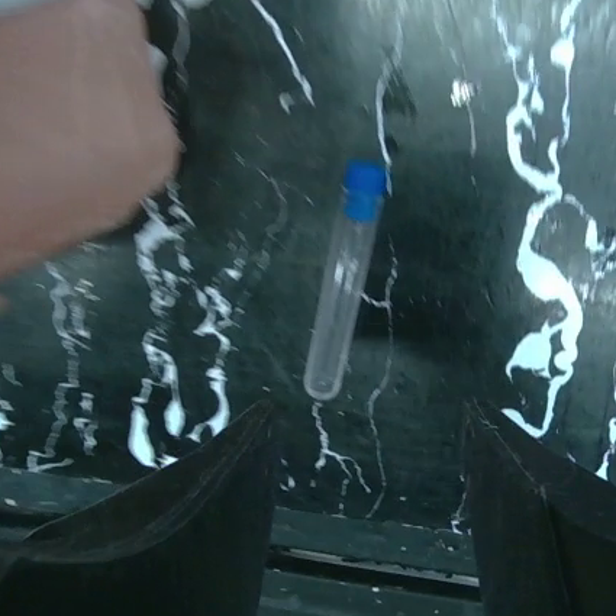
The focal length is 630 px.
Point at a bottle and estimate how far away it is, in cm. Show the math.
Position in the image: (354, 229)
Endpoints: (318, 398), (370, 162)
Span in pixels = √((370 − 318)² + (398 − 162)²) = 242 px
Physical span ≈ 8.8 cm
Depth = focal length × physical span ÷ span in pixels = 630 × 8.8 ÷ 242 = 22.9 cm
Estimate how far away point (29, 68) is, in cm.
13.0
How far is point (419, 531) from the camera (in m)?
0.252
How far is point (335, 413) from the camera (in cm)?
23.8
